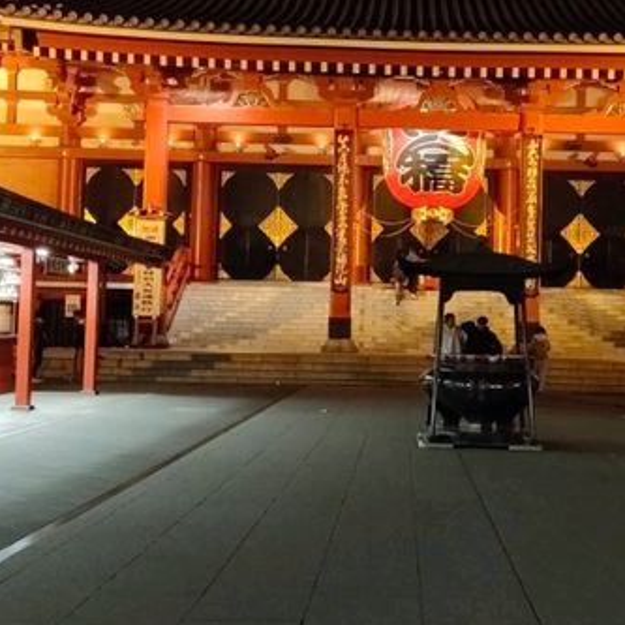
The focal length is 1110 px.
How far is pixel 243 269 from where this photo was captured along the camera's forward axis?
83.6ft

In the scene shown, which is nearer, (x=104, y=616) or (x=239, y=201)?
(x=104, y=616)

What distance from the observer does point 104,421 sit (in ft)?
43.2

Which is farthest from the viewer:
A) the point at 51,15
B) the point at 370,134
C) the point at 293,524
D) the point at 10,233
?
the point at 370,134

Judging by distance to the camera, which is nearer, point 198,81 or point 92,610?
point 92,610

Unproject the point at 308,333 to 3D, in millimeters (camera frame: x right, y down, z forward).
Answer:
(-62, 393, 21590)

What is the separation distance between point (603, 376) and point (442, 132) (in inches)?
208

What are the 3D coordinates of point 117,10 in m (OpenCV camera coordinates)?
(-3.31, -5.14, 18.96)

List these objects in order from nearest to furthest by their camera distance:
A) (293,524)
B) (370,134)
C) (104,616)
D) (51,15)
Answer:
(104,616) → (293,524) → (51,15) → (370,134)

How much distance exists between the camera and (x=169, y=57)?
63.2ft

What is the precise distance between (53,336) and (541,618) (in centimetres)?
1767

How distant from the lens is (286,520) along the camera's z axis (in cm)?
724

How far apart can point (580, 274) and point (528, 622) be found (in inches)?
818

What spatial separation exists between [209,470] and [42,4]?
38.9 ft

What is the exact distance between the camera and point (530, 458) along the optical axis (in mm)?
10230

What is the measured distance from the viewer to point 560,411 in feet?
49.5

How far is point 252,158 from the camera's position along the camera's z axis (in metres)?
25.4

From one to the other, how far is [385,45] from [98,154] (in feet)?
29.0

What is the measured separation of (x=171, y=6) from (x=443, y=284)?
10019mm

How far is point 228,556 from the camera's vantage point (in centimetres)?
623

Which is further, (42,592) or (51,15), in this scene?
(51,15)

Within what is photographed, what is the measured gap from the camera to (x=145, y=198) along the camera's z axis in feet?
67.5

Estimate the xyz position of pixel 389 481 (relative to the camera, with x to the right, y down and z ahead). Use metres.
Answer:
(0.62, 1.35, 8.90)
